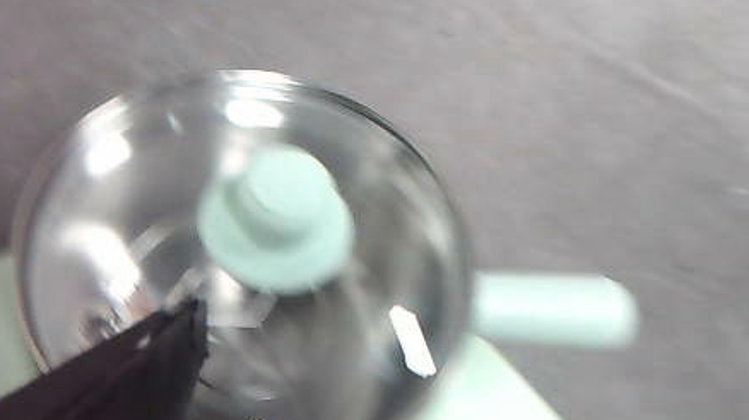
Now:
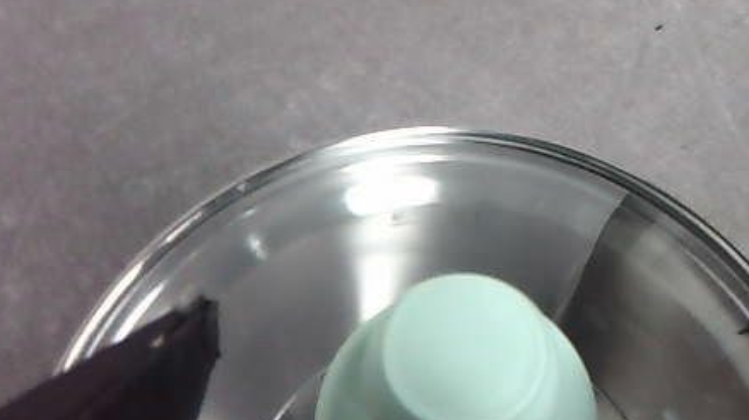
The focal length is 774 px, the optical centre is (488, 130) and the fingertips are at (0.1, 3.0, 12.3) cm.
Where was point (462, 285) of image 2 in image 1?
[296, 156]
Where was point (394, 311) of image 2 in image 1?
[259, 162]
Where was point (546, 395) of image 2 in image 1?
[329, 213]
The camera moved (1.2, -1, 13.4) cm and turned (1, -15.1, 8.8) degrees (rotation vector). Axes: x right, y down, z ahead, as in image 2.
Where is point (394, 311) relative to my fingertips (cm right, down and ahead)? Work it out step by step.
Match in image 1: (259, 162)
Lens distortion: small
With the camera's turn undone = (259, 162) rotated by (-1, 15.1, -8.8) degrees = (477, 192)
Disparity in y = 192 − 311 = -119 px
Pixels from centre = 192 − 130 = 62 px
Depth = (focal length × move down − pixels from centre × move ahead) / disparity = (774 × (-1) − 62 × 13.4) / (-119) = (-774 − 830.8) / (-119) = -1604.8 / (-119) = 13.5 cm
Right of the camera = (x − centre x) × depth / focal length = (394 − 488) × 13.5 / 774 = -1.6 cm
Down from the camera = (y − centre y) × depth / focal length = (311 − 130) × 13.5 / 774 = 3.2 cm
From the fingertips = (right, down, depth) − fingertips = (-1.6, 3.2, 13.5) − (0.1, 3.0, 12.3) = (-1.7, 0.2, 1.2) cm
Between the fingers? maybe
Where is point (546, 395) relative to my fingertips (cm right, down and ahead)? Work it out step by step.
Match in image 1: (329, 213)
Lens distortion: small
With the camera's turn undone = (329, 213) rotated by (-1, 15.1, -8.8) degrees = (550, 233)
Disparity in y = 233 − 395 = -162 px
Pixels from centre = 233 − 130 = 103 px
Depth = (focal length × move down − pixels from centre × move ahead) / disparity = (774 × (-1) − 103 × 13.4) / (-162) = (-774 − 1380.2) / (-162) = -2154.2 / (-162) = 13.3 cm
Right of the camera = (x − centre x) × depth / focal length = (546 − 488) × 13.3 / 774 = 1.0 cm
Down from the camera = (y − centre y) × depth / focal length = (395 − 130) × 13.3 / 774 = 4.6 cm
From the fingertips = (right, down, depth) − fingertips = (1.0, 4.6, 13.3) − (0.1, 3.0, 12.3) = (0.9, 1.6, 1.0) cm
Between the fingers? no
